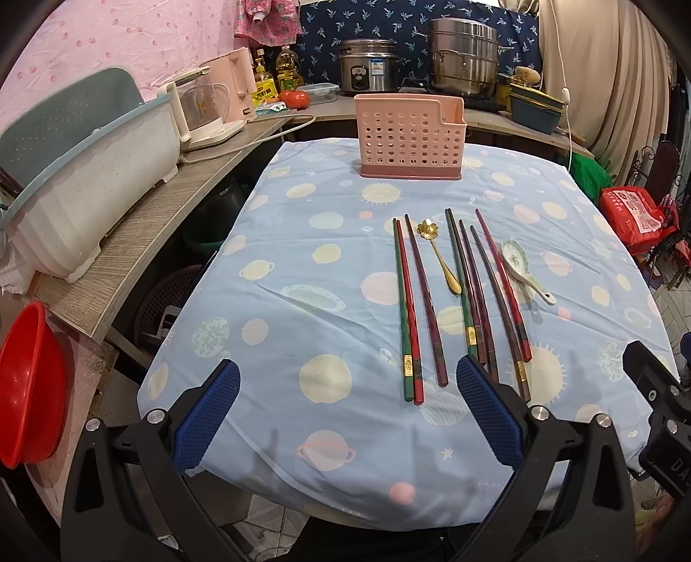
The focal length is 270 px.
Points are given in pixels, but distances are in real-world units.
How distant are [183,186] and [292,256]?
276 mm

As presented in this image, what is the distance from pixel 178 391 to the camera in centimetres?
21.7

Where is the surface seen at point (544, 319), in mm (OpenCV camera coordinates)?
(213, 42, 224)

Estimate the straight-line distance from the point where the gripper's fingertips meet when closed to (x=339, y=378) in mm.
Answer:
99

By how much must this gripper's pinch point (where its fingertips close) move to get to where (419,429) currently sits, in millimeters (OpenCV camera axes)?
(58, 82, 49)

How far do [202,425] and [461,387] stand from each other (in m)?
0.105

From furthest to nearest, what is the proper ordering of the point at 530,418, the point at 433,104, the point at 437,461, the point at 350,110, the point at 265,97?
the point at 265,97
the point at 350,110
the point at 433,104
the point at 437,461
the point at 530,418

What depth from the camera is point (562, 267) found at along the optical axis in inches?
10.45

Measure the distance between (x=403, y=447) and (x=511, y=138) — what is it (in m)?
1.004

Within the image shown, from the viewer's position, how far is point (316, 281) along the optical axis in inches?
11.56

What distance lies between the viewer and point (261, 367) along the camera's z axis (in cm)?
22.9

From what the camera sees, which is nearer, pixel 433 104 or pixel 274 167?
pixel 433 104

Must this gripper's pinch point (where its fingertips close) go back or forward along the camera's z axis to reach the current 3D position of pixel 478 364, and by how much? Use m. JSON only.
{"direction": "back", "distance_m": 0.036}

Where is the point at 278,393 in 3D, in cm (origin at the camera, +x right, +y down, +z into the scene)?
(-5.8, 9.7, 21.1)

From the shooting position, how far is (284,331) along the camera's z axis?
0.253 m

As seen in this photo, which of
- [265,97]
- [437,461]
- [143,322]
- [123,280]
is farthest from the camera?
[265,97]

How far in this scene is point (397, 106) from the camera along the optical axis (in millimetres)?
343

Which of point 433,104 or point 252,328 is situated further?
point 433,104

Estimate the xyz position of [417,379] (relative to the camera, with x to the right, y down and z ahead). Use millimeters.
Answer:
(60, 82, 205)

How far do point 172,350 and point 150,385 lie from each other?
0.054 meters

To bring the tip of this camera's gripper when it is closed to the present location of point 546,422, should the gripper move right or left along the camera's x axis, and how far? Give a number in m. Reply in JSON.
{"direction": "right", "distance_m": 0.062}

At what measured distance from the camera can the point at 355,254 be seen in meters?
0.315

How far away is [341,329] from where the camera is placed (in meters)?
0.249

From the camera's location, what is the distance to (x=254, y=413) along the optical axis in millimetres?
198

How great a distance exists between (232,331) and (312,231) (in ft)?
0.563

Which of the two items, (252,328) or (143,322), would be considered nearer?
(252,328)

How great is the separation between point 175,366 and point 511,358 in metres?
0.344
